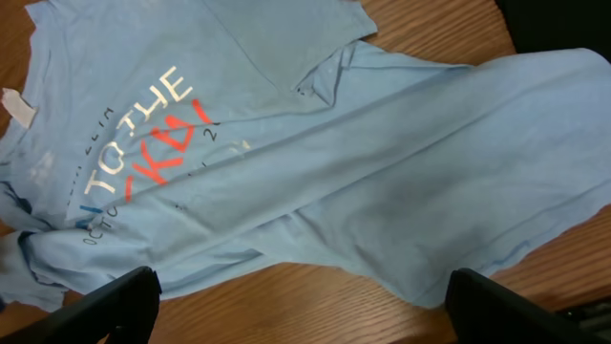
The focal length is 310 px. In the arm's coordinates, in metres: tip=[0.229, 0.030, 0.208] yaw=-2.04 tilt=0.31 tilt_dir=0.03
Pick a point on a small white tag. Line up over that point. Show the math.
Small white tag: pixel (17, 108)
Where the gripper would land: (337, 172)
Gap right in the image ~ -0.381 m
Gap up in the image ~ 0.065 m
Image right, in the arm's axes = (cos(yaw), sin(yaw)) = (cos(-2.04), sin(-2.04)) = (-0.452, -0.892)
Image up, in the arm's axes = (-sin(yaw), cos(yaw)) = (0.892, -0.452)
Move = gap right * image right + gap up * image up = -0.381 * (-0.452, -0.892) + 0.065 * (0.892, -0.452) = (0.230, 0.310) m
New position = tip + move = (0.229, 0.030) + (0.230, 0.310) = (0.459, 0.340) m
Distance to move = sqrt(0.230**2 + 0.310**2) = 0.386 m
Lined up before moving (within 0.02 m)? 0.386 >= 0.02, so no
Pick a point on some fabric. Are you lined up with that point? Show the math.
Fabric: pixel (206, 165)
Where the gripper would land: (337, 172)
Gap right in the image ~ -0.140 m
Gap up in the image ~ 0.003 m
Image right, in the arm's axes = (cos(yaw), sin(yaw)) = (cos(-2.04), sin(-2.04)) = (-0.452, -0.892)
Image up, in the arm's axes = (-sin(yaw), cos(yaw)) = (0.892, -0.452)
Move = gap right * image right + gap up * image up = -0.140 * (-0.452, -0.892) + 0.003 * (0.892, -0.452) = (0.066, 0.124) m
New position = tip + move = (0.229, 0.030) + (0.066, 0.124) = (0.295, 0.154) m
Distance to move = sqrt(0.066**2 + 0.124**2) = 0.140 m
Lined up (within 0.02 m)? 0.140 >= 0.02, so no
